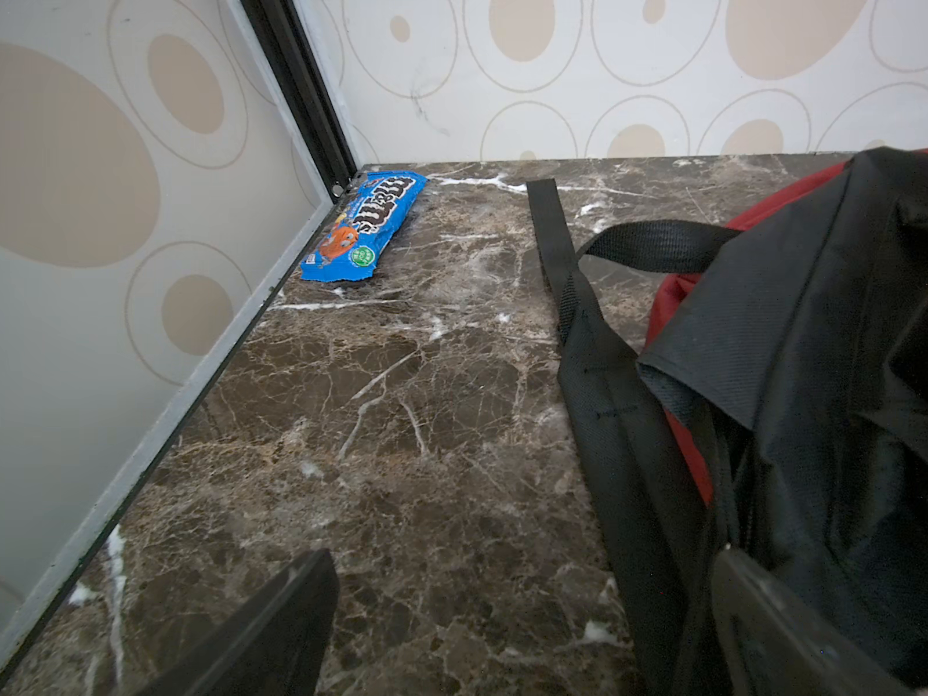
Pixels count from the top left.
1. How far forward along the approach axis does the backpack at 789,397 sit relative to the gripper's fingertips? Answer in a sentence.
That'd be 2.0in.
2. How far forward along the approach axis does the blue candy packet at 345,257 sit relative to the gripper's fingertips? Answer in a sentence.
That'd be 8.5in.
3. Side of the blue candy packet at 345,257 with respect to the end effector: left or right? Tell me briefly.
Looks like left.
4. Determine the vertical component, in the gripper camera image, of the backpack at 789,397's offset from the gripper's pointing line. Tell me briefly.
Should be 0.5in up.
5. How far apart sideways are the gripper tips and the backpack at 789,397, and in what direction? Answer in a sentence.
It comes to 3.6in to the right.
